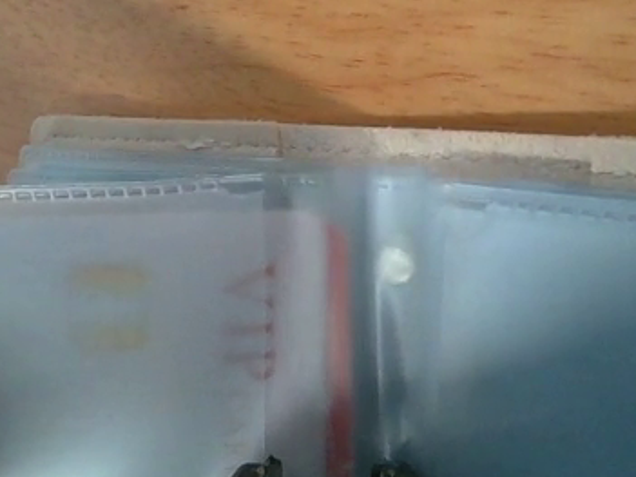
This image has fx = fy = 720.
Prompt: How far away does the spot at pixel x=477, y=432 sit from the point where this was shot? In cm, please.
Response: 8.1

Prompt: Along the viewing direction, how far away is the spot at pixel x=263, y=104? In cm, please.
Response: 10.0

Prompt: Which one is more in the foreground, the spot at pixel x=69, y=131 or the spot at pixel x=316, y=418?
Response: spot at pixel x=316, y=418

